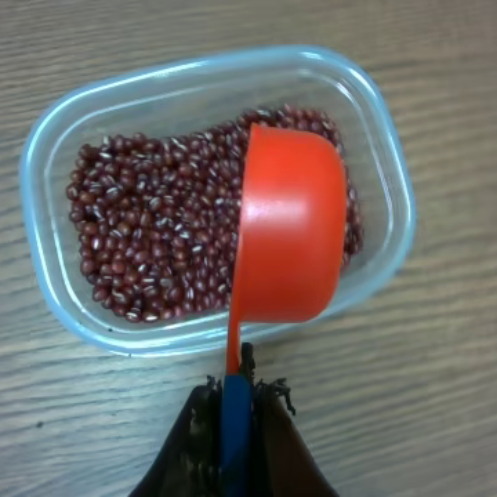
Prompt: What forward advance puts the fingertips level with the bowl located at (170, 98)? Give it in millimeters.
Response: 135 millimeters

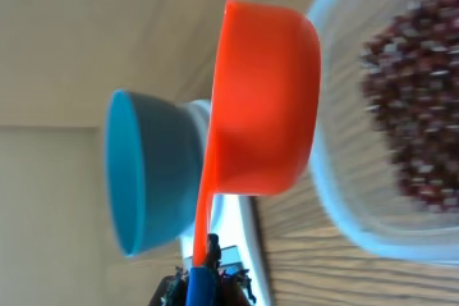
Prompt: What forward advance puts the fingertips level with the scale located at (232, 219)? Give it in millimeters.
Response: 246 millimeters

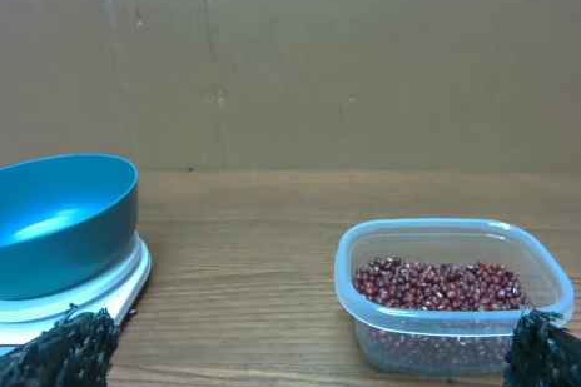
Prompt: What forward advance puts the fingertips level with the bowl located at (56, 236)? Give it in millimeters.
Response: 177 millimeters

